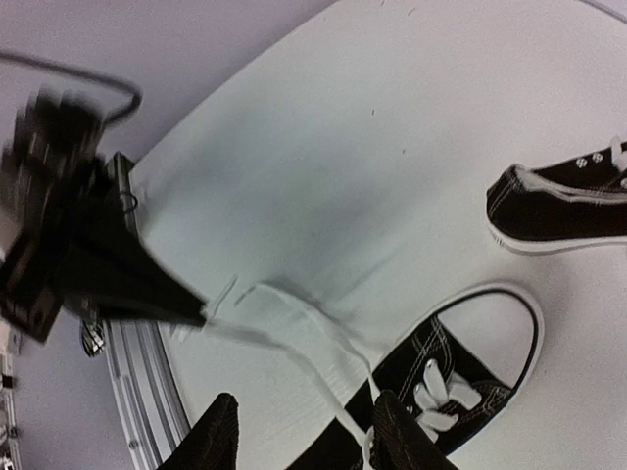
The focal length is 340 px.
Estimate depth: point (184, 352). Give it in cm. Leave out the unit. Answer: 33.2
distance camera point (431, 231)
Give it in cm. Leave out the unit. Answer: 26.8
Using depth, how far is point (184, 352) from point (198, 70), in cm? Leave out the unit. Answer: 43.7
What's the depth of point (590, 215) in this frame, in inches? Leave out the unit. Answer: 7.1
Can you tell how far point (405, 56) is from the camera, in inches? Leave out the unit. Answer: 14.3
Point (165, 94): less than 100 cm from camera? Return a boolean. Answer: true
